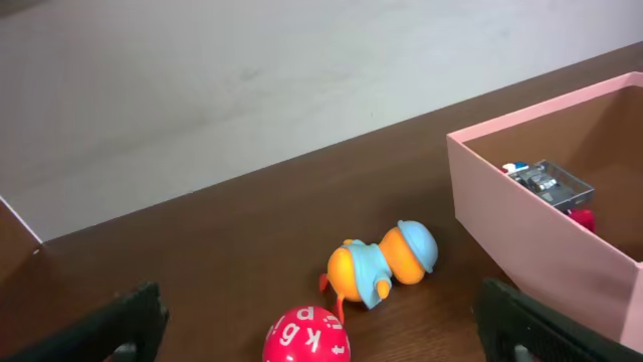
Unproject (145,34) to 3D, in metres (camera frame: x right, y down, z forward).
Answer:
(-0.282, -0.233, 0.513)

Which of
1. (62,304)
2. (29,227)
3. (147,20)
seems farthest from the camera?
(29,227)

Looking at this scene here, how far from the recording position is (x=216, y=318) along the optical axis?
0.34 metres

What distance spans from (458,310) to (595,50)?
2.046 feet

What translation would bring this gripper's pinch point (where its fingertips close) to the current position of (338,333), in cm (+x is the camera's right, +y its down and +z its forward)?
(1.1, 6.9, 12.6)

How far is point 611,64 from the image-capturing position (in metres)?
0.56

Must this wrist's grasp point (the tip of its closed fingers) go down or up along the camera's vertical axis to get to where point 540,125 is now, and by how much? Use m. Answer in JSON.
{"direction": "up", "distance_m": 0.086}

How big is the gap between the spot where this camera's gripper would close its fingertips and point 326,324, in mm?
142

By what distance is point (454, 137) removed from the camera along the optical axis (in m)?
0.30

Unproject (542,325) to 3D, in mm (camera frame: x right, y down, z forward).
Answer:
(45, 30, 67)

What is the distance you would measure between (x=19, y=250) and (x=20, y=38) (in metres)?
0.38

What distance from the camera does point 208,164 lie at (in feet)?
2.02

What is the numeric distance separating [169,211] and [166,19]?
0.32m

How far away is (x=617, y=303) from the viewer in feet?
0.55

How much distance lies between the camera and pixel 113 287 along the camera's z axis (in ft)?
1.44

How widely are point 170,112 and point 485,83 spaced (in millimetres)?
575

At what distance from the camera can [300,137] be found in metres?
0.61

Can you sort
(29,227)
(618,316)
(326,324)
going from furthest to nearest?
1. (29,227)
2. (326,324)
3. (618,316)

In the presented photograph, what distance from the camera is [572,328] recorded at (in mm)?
63

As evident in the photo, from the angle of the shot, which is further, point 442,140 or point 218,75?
point 218,75

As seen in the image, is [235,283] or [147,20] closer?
[235,283]

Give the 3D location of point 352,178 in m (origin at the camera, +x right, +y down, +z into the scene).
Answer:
(0.044, -0.005, 0.493)

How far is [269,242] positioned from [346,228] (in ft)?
0.33

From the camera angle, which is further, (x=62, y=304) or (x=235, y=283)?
(x=62, y=304)

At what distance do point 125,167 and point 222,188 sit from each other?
18.5 centimetres

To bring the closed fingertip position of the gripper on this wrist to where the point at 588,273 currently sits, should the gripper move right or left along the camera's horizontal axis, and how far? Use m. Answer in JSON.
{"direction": "right", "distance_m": 0.151}

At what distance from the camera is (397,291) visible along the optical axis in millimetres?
296
